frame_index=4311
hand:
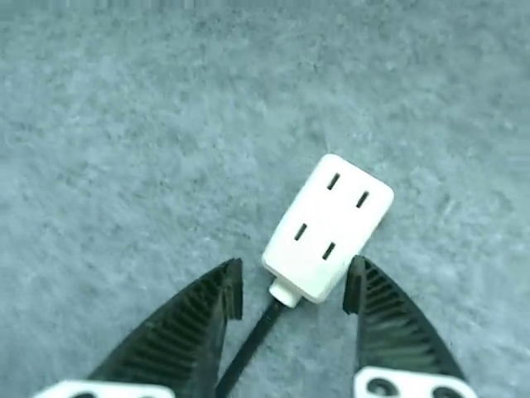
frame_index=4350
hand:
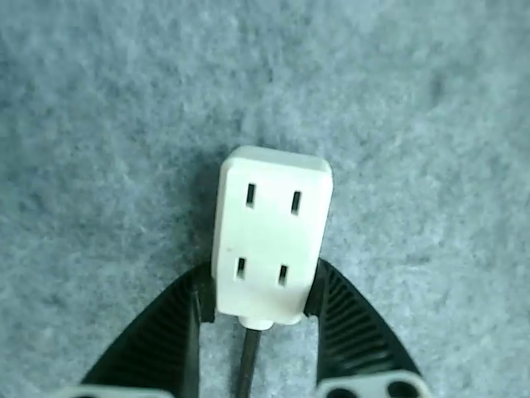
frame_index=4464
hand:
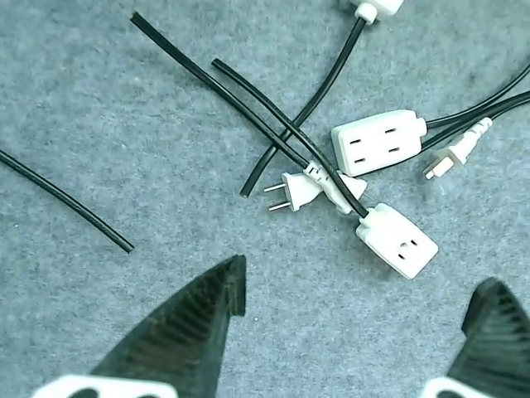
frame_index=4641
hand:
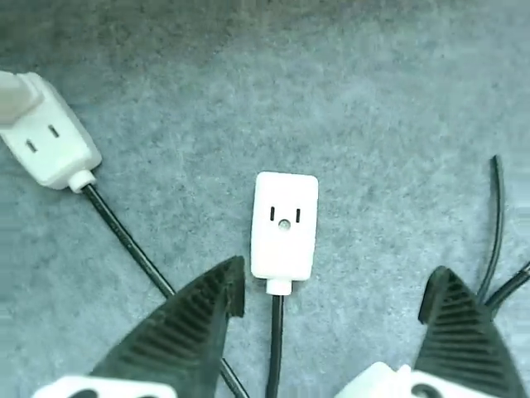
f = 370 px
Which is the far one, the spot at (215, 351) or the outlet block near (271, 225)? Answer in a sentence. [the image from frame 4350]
The spot at (215, 351) lies farther out.
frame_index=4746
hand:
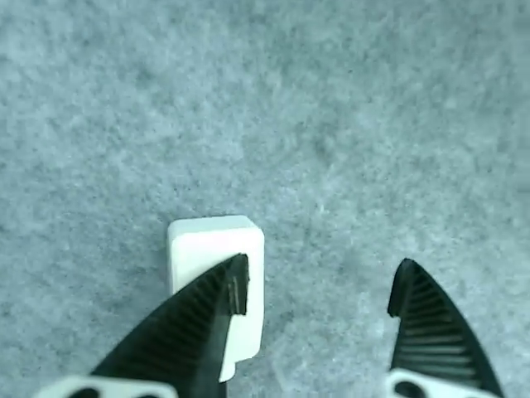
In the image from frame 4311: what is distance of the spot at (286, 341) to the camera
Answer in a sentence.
It's 14.4 cm away.
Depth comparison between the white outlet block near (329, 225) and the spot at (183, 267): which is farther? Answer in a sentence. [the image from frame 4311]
The spot at (183, 267) sits farther back.
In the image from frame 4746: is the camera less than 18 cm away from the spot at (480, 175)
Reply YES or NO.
YES
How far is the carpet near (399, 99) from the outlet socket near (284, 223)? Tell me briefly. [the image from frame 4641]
Best guess: 9.9 cm.
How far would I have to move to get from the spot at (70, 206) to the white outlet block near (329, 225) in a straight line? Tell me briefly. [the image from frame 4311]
Best guess: 12.0 cm.
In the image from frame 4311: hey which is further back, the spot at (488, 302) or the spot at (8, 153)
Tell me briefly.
The spot at (8, 153).
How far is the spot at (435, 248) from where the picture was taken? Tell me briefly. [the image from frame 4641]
Estimated at 19.8 cm.
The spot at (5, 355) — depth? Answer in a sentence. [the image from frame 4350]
It's roughly 12.3 cm from the lens.
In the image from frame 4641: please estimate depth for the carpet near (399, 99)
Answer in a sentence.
The carpet near (399, 99) sits about 21.0 cm away.
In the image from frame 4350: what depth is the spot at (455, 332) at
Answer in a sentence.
It's about 14.6 cm away.
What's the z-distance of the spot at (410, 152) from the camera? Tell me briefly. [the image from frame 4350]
Depth: 11.8 cm.
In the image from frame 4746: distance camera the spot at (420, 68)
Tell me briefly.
9.3 cm, roughly.
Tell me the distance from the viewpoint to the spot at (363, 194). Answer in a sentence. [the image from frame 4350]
It's roughly 12.1 cm from the lens.
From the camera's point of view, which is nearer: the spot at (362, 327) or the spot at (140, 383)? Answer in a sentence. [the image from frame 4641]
That would be the spot at (140, 383).
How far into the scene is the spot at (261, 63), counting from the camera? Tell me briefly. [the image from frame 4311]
Depth: 17.4 cm.
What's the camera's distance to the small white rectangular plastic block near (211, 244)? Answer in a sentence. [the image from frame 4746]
The small white rectangular plastic block near (211, 244) sits about 10.5 cm away.
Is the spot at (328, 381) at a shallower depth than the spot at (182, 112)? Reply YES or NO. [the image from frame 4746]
NO
